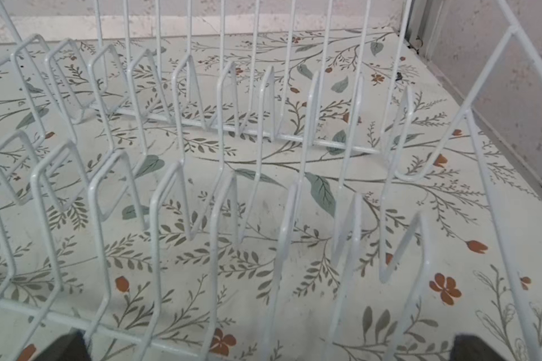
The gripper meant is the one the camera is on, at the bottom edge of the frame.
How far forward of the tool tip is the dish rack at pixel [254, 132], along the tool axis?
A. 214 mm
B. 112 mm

A

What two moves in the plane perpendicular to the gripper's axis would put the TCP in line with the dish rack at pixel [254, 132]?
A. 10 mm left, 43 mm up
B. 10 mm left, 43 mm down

B

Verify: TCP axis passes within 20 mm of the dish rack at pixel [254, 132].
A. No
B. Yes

A

